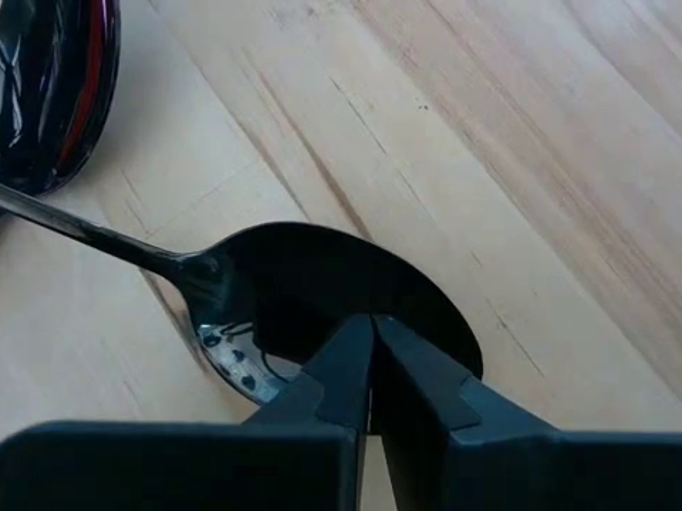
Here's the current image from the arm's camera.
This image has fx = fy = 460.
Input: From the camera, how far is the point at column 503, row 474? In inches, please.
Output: 1.7 inches
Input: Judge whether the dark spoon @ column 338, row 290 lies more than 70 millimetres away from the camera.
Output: yes
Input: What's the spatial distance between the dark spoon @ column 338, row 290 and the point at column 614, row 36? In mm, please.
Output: 88 millimetres
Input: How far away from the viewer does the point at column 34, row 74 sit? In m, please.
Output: 0.103 metres
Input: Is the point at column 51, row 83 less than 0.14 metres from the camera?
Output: yes
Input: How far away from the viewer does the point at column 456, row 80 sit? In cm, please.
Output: 11.0 centimetres
